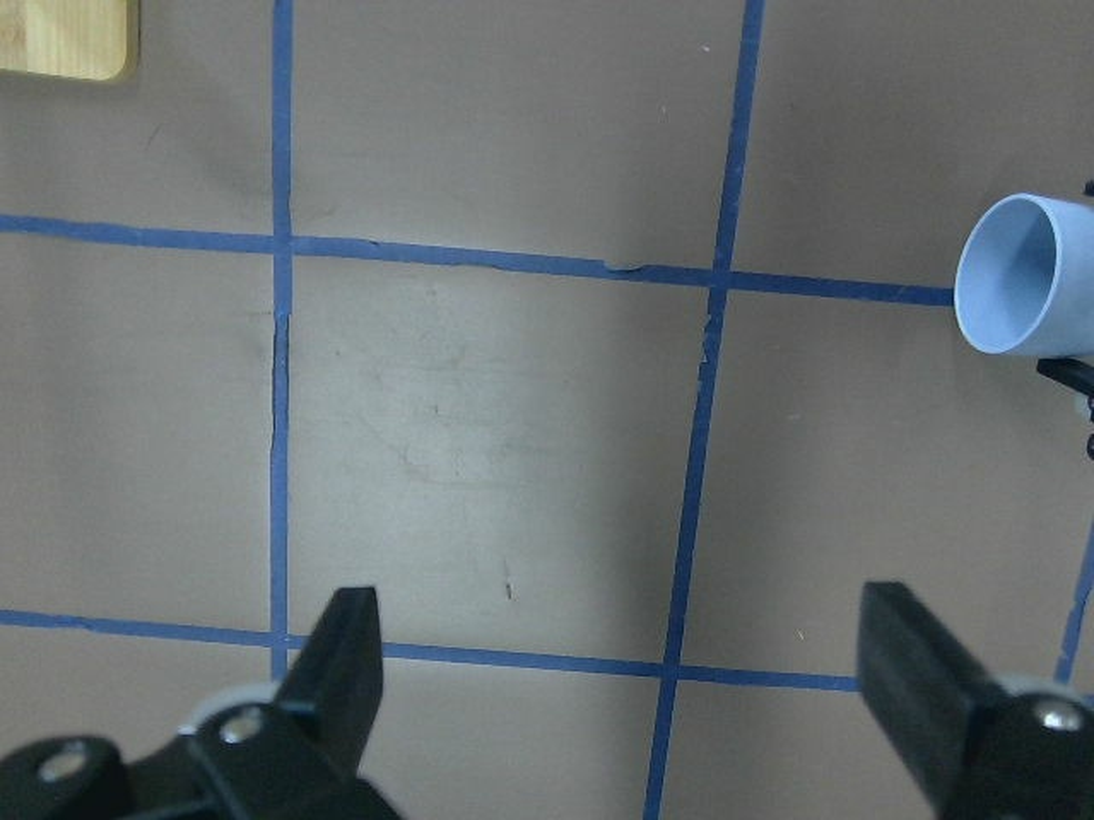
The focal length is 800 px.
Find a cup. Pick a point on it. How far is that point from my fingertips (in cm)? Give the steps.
Where the fingertips would meet: pixel (618, 601), depth ≈ 15.9 cm
Cup: pixel (1023, 291), depth ≈ 42.2 cm
Forward = object depth - fingertip depth = 42.2 - 15.9 = 26.3 cm
Right of the fingertips ≈ 23.3 cm
Down from the fingertips ≈ -10.0 cm
Total distance = √(forward² + right² + down²) = √(26.3² + 23.3² + (-10.0)²) = 36.5 cm
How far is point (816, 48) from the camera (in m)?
0.41
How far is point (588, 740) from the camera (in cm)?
50.0
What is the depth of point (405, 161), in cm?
42.6
